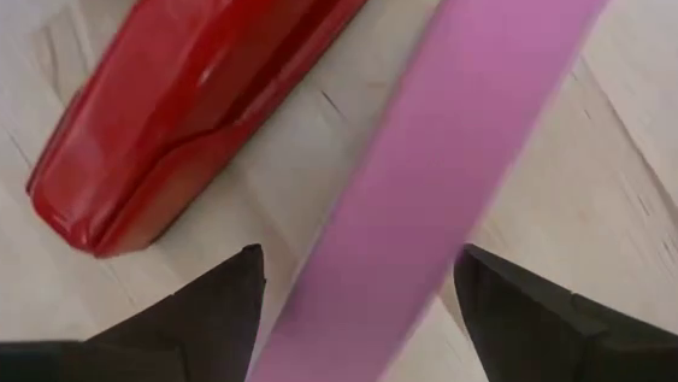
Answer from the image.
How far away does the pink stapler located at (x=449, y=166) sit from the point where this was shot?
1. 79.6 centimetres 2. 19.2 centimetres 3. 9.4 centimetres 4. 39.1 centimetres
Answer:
3
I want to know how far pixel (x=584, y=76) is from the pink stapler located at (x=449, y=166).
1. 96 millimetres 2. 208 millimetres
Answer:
1
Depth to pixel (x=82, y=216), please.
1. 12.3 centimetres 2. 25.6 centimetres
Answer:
1
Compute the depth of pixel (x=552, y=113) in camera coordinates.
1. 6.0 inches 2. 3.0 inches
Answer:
1
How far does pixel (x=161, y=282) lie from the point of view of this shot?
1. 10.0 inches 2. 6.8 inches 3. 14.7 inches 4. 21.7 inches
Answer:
2
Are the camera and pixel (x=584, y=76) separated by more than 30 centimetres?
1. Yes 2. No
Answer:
2
